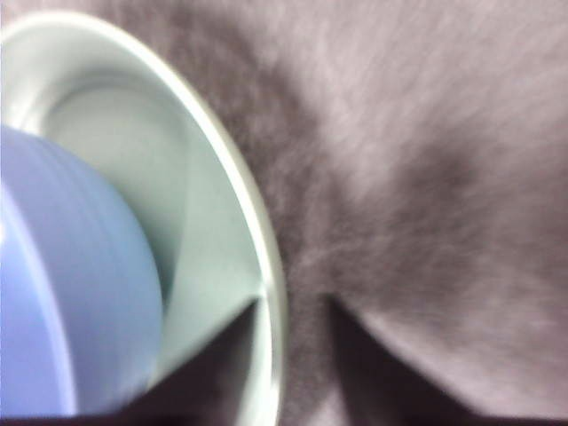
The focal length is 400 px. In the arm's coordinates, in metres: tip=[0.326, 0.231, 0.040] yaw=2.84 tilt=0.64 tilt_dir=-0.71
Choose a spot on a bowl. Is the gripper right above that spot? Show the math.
Bowl: at (62, 294)
Where the gripper would land: (294, 307)
Gap right in the picture ≈ -0.035 m
Gap up in the picture ≈ 0.011 m
Picture right, in the arm's axes = (cos(yaw), sin(yaw)) = (cos(2.84), sin(2.84)) = (-0.955, 0.297)
Picture up, in the arm's axes = (-sin(yaw), cos(yaw)) = (-0.297, -0.955)
Move = gap right · picture right + gap up · picture up = -0.035 · (-0.955, 0.297) + 0.011 · (-0.297, -0.955) = (0.030, -0.021) m
Goal = tip + move = (0.326, 0.231) + (0.030, -0.021) = (0.356, 0.210) m
Distance to move = √(0.030² + (-0.021)²) = 0.037 m
Lined up (within 0.02 m)? 0.037 ≥ 0.02, so no
